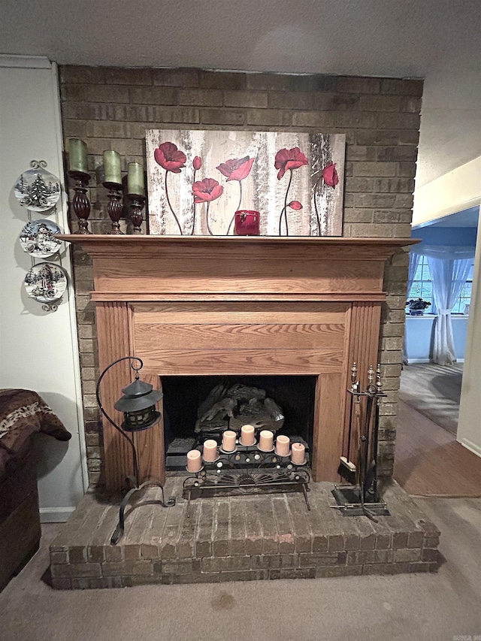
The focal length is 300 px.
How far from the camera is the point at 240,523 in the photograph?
148cm

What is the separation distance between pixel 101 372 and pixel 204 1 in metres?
1.74

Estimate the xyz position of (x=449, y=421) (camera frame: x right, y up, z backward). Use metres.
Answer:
(2.16, -1.04, -3.11)

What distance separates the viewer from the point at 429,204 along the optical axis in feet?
11.4

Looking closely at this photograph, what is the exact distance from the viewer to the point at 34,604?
51.6 inches

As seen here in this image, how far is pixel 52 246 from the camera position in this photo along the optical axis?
1.60m

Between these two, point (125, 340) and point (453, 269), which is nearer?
point (125, 340)

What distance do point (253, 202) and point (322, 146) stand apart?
47 centimetres

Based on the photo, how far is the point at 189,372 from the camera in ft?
5.53

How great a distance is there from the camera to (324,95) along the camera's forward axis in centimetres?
163

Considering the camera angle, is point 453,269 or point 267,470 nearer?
point 267,470

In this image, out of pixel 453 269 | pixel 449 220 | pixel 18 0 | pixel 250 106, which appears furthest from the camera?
pixel 453 269

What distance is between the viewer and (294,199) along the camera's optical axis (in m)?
1.65

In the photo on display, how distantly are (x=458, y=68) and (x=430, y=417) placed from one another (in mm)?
2990

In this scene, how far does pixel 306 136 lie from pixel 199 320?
1143 millimetres

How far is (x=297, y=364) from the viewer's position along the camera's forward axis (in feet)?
5.57

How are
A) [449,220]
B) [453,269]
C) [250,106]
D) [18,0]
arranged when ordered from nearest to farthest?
1. [18,0]
2. [250,106]
3. [449,220]
4. [453,269]

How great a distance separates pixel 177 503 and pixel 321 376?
1.04 metres

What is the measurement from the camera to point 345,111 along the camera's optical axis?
164 centimetres

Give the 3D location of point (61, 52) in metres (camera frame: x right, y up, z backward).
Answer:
(-0.87, 1.31, -1.47)

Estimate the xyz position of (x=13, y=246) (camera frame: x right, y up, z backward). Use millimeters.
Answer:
(-1216, 394, -1610)

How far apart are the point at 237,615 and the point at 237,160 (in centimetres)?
212

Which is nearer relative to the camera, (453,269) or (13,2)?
(13,2)
